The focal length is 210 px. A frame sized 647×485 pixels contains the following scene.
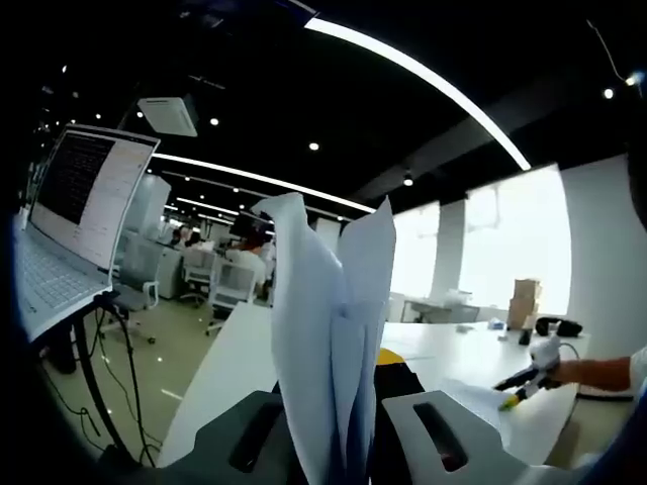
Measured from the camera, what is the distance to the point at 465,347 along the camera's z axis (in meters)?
0.81

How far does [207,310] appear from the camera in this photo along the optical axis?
2787 mm

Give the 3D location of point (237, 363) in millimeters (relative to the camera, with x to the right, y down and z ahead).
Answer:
(-241, 272, 383)

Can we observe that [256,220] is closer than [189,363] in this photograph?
No

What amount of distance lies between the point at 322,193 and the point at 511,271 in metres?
3.76

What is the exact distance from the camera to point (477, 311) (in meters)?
1.86

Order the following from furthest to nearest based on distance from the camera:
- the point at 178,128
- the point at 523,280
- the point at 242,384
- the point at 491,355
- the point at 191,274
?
the point at 191,274, the point at 178,128, the point at 523,280, the point at 491,355, the point at 242,384

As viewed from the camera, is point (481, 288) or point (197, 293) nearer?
point (481, 288)

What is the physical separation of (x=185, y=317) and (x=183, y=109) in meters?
2.75

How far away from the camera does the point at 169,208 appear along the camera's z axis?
4798 millimetres

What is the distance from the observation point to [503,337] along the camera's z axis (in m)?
0.98

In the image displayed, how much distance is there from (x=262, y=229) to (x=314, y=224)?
95.27 inches

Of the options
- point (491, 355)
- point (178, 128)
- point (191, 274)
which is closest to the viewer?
point (491, 355)

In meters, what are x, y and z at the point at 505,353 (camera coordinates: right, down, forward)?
(0.747, 0.503, 0.662)

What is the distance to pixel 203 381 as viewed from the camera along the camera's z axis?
26.1cm

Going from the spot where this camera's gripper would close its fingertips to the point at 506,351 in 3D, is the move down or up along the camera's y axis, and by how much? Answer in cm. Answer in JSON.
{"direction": "down", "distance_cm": 46.1}

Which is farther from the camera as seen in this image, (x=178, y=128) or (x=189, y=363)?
(x=178, y=128)

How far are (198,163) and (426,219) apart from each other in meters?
4.83

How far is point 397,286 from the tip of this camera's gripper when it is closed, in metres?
4.39

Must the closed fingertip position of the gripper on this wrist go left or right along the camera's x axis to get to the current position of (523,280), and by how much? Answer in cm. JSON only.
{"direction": "right", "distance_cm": 147.7}

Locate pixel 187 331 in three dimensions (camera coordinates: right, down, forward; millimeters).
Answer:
(-1828, 1040, 1843)

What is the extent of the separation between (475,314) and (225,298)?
2704 millimetres

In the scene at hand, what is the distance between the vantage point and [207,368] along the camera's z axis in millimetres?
311

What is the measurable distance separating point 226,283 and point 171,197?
5.35 m

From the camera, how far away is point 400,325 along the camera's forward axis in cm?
125.8

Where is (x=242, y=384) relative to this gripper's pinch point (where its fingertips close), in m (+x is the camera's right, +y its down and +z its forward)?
(-0.190, 0.218, 0.181)

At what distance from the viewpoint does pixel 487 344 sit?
857 millimetres
